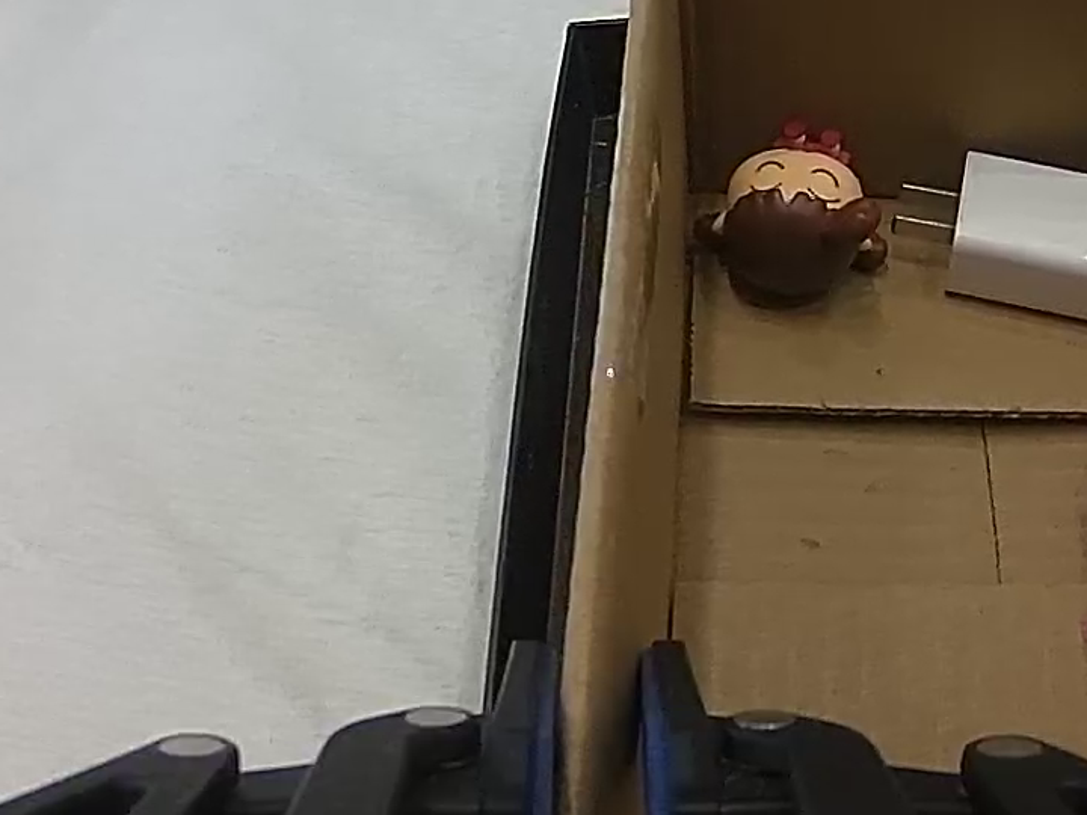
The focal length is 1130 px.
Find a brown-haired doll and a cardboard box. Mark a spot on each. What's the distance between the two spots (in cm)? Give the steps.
Brown-haired doll: pixel (793, 225), depth ≈ 24.2 cm
Cardboard box: pixel (852, 498), depth ≈ 23.3 cm
Difference across the image ≈ 6.0 cm
Depth difference = 24.2 - 23.3 = 0.9 cm
Distance = √(difference across the image² + depth difference²) = √(6.0² + 0.9²) = 6.1 cm
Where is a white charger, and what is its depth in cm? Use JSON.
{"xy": [1045, 239], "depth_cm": 23.9}
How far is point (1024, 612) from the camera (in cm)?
21.3
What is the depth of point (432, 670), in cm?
23.7
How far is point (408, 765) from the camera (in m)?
0.095
